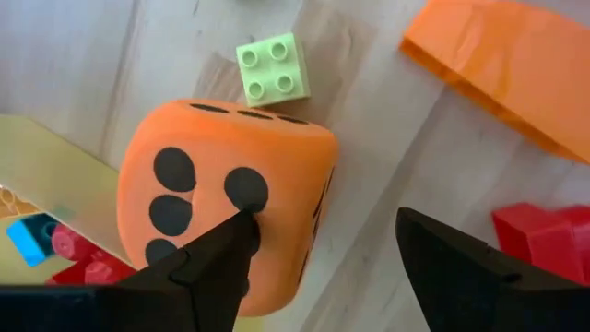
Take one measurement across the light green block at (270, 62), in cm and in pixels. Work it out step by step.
Physical span ≈ 3.2 cm
Edges: (266, 40), (280, 102)
Span in the image = √((280 - 266)² + (102 - 40)²) = 64 px
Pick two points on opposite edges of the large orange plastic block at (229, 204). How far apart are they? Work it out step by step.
Physical span ≈ 7.8 cm
Edges: (121, 171), (314, 231)
Span in the image = √((314 - 121)² + (231 - 171)²) = 202 px
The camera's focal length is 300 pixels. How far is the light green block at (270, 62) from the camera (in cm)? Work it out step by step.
Depth = focal length · physical span / span in the image = 300 · 3.2 / 64 = 15.0 cm
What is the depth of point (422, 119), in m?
0.16
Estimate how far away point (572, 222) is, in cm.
13.4
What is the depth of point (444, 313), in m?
0.08
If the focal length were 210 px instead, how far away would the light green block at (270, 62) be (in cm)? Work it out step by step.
Depth = focal length · physical span / span in the image = 210 · 3.2 / 64 = 10.5 cm
